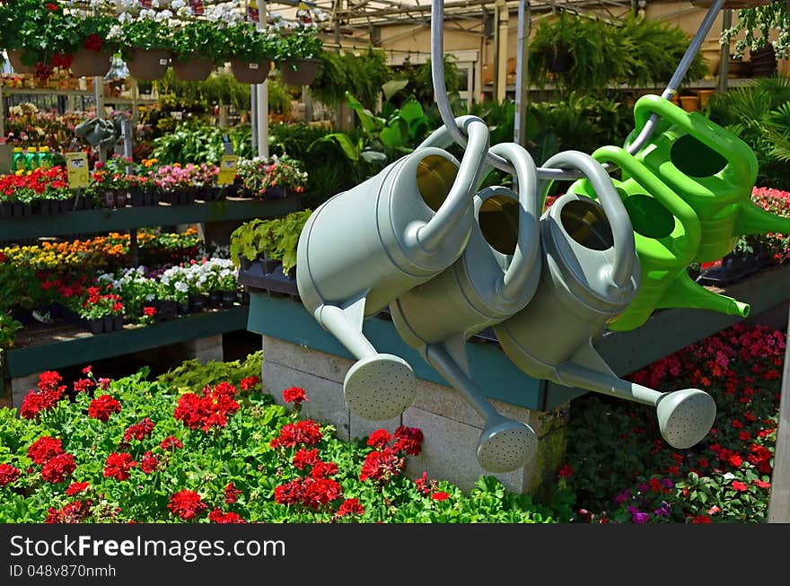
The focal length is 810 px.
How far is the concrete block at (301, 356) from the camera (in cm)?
323.8
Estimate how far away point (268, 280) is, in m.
3.24
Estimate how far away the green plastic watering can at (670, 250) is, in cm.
132.4
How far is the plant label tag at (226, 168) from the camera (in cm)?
559.0
